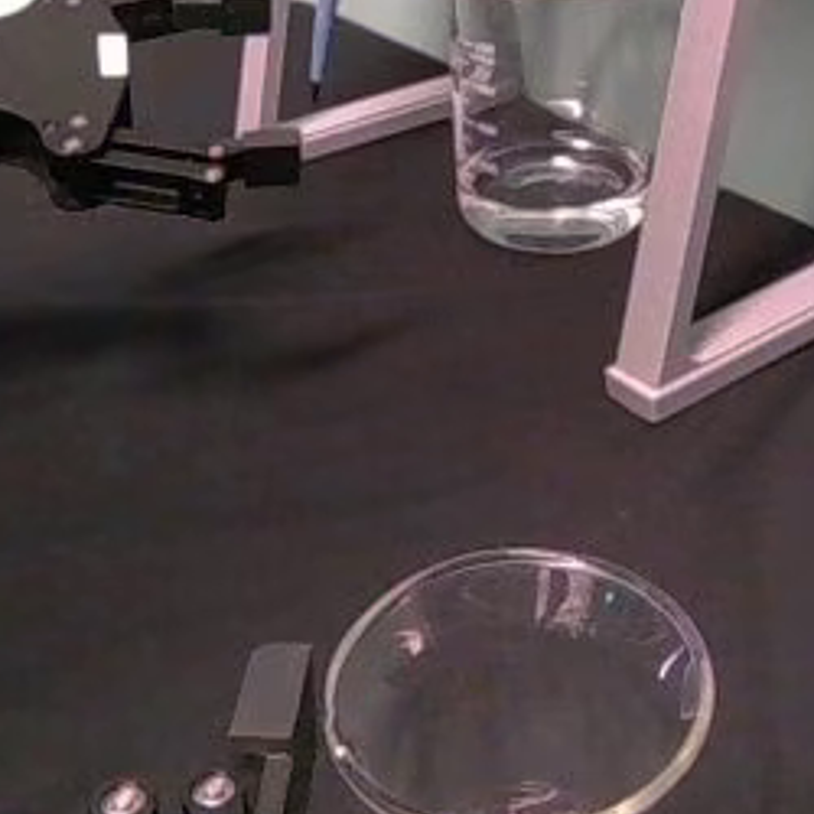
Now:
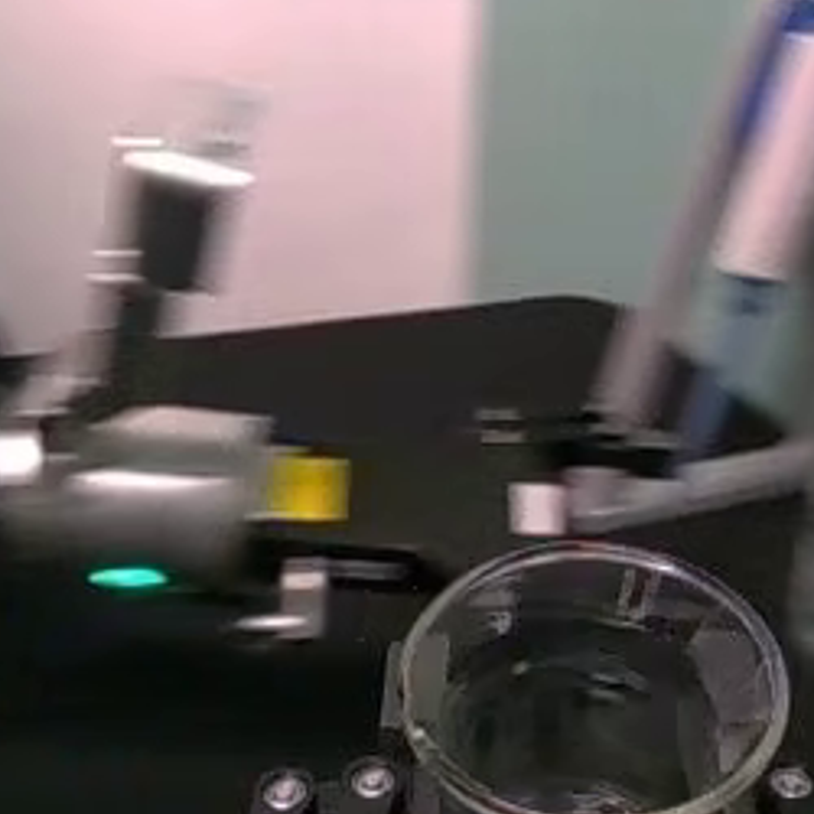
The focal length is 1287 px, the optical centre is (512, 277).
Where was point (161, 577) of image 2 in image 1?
out of view
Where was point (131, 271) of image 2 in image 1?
out of view
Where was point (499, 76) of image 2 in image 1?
out of view
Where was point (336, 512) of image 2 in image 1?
out of view
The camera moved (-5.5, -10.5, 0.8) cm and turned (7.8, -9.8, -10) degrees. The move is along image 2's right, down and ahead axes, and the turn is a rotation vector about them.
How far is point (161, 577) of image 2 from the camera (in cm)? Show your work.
Match in image 1: out of view, so can't triangulate
Estimated depth ≈ 39.9 cm
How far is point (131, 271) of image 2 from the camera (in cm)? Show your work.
Match in image 1: out of view, so can't triangulate
Estimated depth ≈ 32.0 cm
